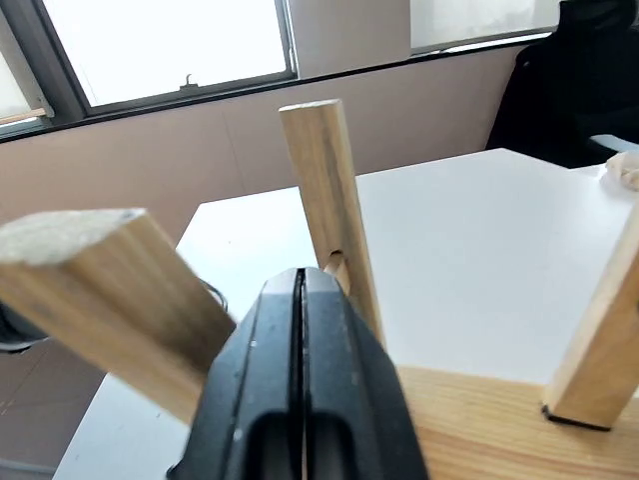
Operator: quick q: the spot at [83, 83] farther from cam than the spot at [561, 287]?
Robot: yes
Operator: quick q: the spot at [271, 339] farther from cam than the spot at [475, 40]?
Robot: no
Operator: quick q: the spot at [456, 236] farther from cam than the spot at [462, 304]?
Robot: yes
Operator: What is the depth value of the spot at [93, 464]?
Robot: about 255 mm
